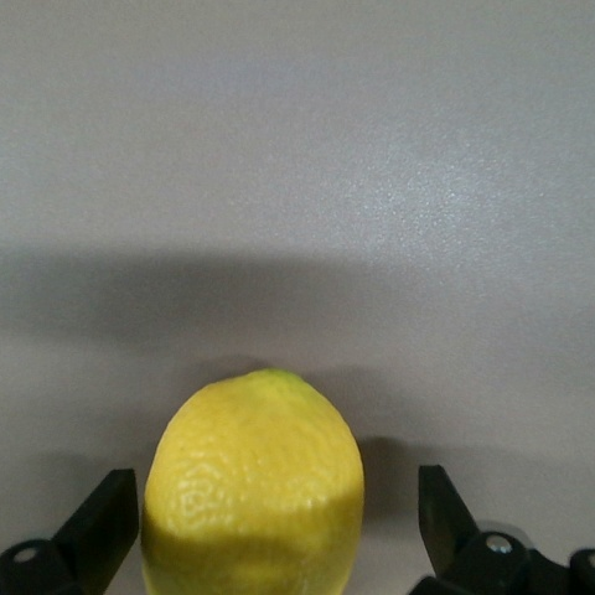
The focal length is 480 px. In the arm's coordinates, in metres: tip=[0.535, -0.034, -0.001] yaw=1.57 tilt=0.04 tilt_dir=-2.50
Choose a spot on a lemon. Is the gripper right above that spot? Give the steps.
Lemon: at (253, 511)
Where the gripper would land: (279, 474)
Offset right in the picture: about -0.002 m
Offset up in the picture: about 0.013 m, after correcting for the viewing angle (in raw pixels, the point is below the landing spot)
Picture right, in the arm's axes = (cos(yaw), sin(yaw)) = (cos(1.57), sin(1.57)) = (0.001, 1.000)
Picture up, in the arm's axes = (-sin(yaw), cos(yaw)) = (-1.000, 0.001)
Move = offset right * picture right + offset up * picture up = -0.002 * (0.001, 1.000) + 0.013 * (-1.000, 0.001) = (-0.013, -0.002) m
Goal = tip + move = (0.535, -0.034) + (-0.013, -0.002) = (0.522, -0.036) m
Distance to move = sqrt((-0.013)^2 + (-0.002)^2) = 0.013 m
Lined up (within 0.02 m)? 0.013 < 0.02, so yes
